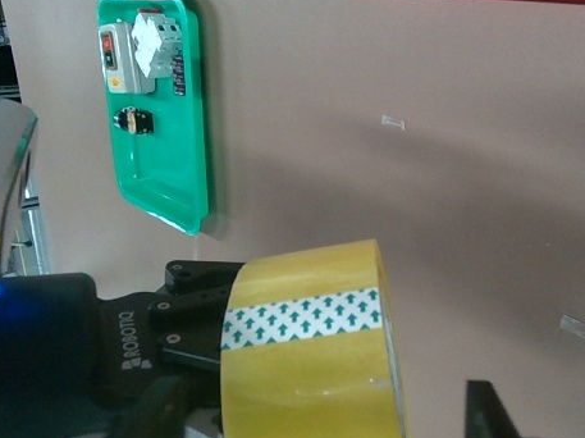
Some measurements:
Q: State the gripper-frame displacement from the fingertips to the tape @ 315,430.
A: left by 0.5 centimetres, down by 1.3 centimetres, back by 0.1 centimetres
